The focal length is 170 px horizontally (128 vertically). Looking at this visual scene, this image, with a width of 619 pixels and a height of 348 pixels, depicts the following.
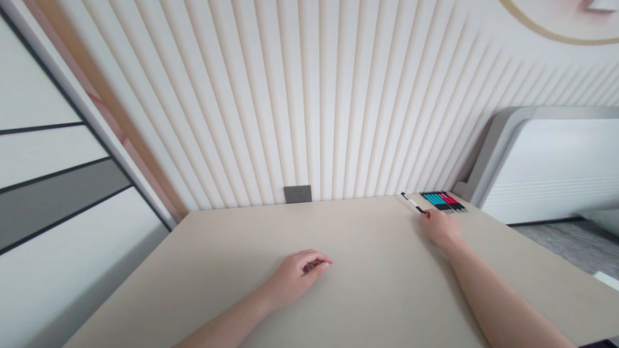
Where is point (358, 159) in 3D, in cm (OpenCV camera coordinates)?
(15.4, -6.0, 52.9)

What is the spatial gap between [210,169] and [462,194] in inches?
34.06

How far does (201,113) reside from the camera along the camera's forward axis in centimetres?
42.0

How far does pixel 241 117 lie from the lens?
1.410 ft

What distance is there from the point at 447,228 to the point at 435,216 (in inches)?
1.64

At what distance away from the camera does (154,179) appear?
0.55 metres

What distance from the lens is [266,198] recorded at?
61.5cm

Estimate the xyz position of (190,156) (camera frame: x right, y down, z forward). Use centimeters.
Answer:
(-31.4, -6.5, 49.6)

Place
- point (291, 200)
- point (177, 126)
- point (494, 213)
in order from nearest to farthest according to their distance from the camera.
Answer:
1. point (177, 126)
2. point (291, 200)
3. point (494, 213)

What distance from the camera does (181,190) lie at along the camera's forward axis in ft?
1.91

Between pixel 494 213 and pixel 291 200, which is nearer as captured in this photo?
pixel 291 200

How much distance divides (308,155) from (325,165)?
6.9cm

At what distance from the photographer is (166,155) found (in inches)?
19.50

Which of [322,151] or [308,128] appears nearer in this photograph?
[308,128]

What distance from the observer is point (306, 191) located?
1.952 feet

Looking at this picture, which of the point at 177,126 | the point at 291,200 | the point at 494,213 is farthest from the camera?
the point at 494,213

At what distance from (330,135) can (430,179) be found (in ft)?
1.46

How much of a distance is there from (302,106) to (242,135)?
0.593 feet

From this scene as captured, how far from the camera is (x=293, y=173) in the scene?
0.55 metres

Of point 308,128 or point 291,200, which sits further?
point 291,200

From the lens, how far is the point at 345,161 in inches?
20.92

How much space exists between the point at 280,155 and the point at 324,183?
0.19 meters

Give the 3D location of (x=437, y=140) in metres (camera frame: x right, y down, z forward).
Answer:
(0.403, -0.139, 0.496)
